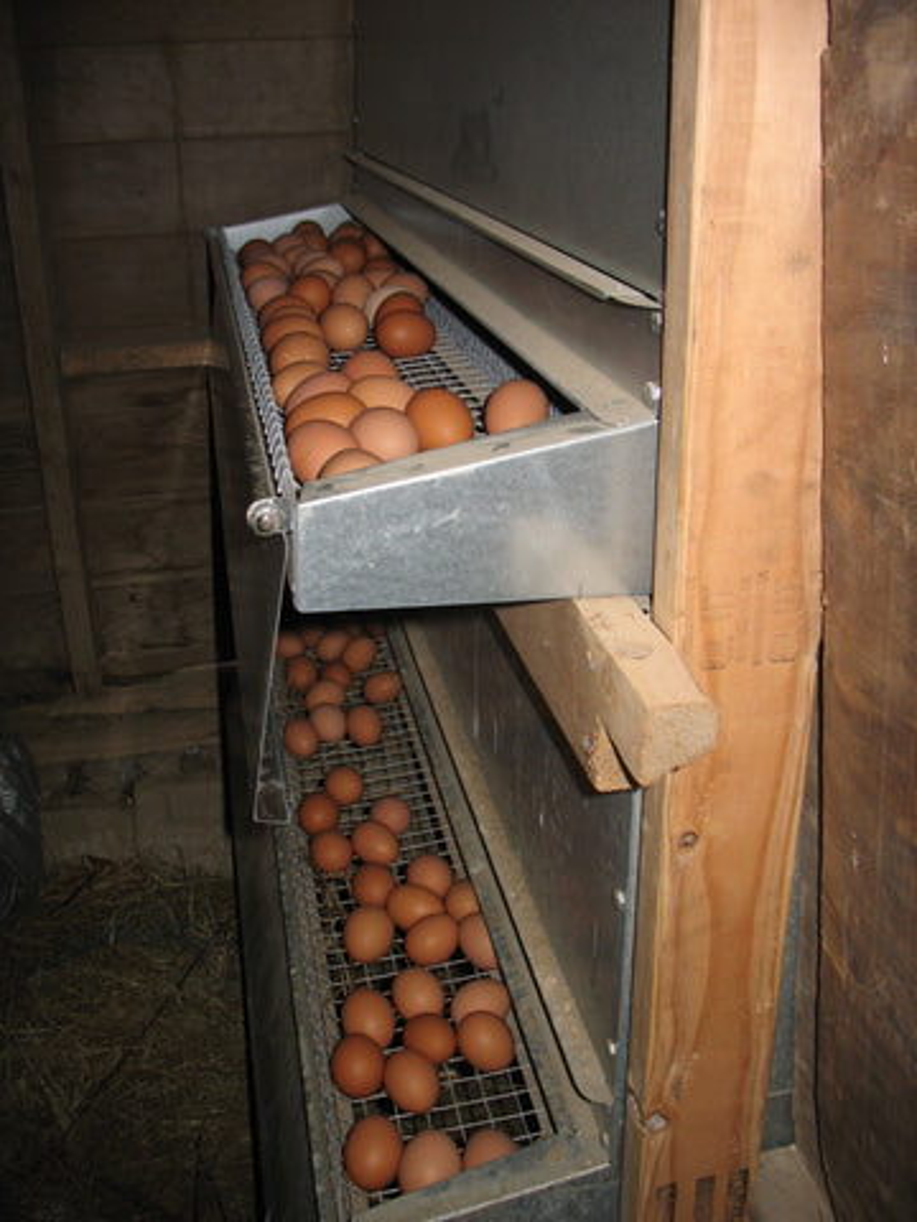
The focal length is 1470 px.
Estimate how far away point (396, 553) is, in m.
0.835
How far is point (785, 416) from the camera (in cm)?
83.8
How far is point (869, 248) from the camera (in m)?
0.785
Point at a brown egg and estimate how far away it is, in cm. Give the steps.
Position in the image: (373, 1151)
Edges: (370, 1190), (375, 1116)
Apparent size = sqrt((375 - 370)**2 + (1190 - 1116)**2) = 74 px
Actual size ~ 5.8 cm
Distance from the camera = focal length * actual size / apparent size = 1470 * 5.8 / 74 = 115.2 cm
